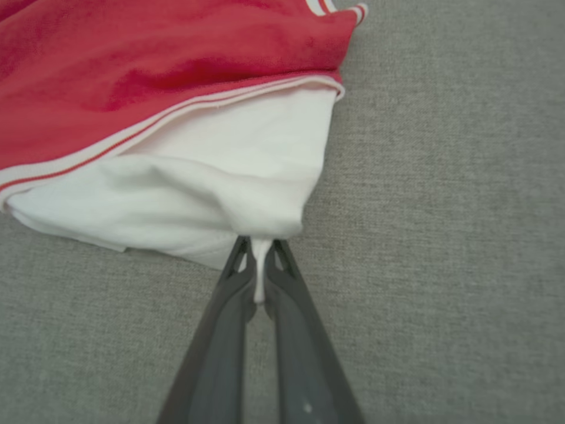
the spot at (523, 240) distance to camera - 11.5cm
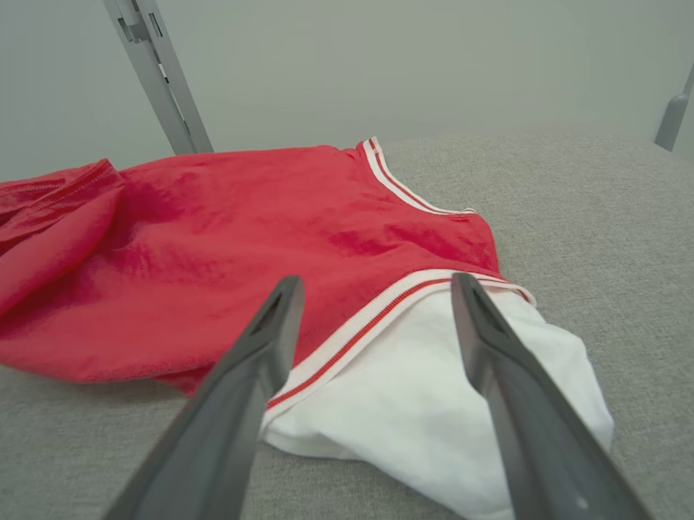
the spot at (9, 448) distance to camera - 17.7cm
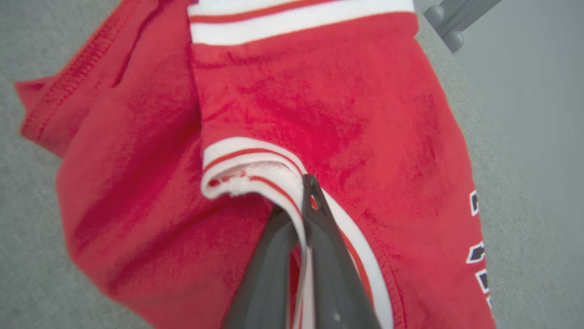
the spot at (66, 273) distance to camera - 10.1cm
